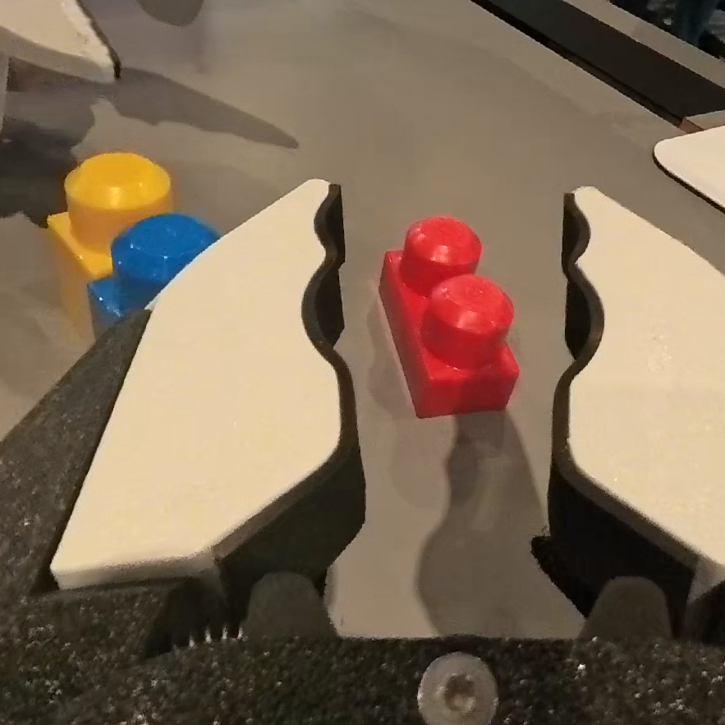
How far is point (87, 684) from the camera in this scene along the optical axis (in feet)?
0.203

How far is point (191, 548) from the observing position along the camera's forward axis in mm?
69

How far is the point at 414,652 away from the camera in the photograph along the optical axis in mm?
56

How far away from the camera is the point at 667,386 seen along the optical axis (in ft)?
0.252

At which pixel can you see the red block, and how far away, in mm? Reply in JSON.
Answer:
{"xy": [451, 314], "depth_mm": 198}

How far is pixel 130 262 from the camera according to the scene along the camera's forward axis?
169 millimetres

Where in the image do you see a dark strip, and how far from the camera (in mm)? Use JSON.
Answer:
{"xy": [600, 50], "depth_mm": 486}

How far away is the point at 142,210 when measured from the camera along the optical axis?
18.9 cm

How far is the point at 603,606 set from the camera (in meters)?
0.060
